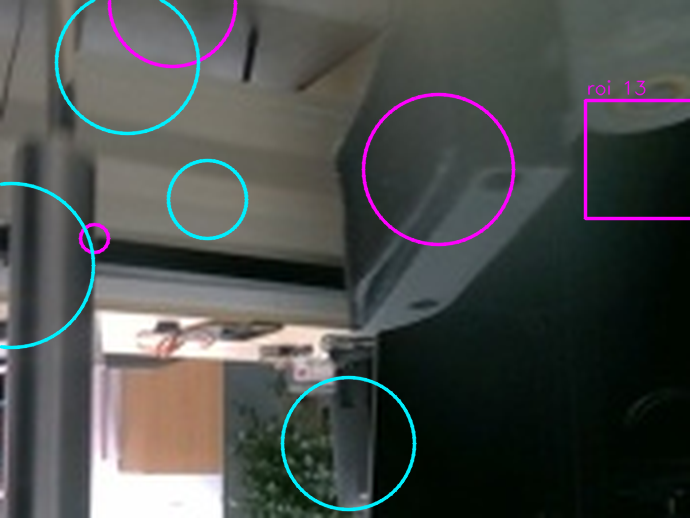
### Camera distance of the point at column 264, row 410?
Roughly 16.6 ft

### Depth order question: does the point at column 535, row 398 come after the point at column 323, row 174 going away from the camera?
No

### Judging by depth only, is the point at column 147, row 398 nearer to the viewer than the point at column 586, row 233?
No

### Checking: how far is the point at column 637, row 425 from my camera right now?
Roughly 5.2 ft

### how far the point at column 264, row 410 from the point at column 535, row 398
Roughly 12.0 ft

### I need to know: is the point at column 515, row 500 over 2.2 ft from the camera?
Yes

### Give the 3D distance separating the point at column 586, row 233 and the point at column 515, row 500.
Roughly 1.6 ft

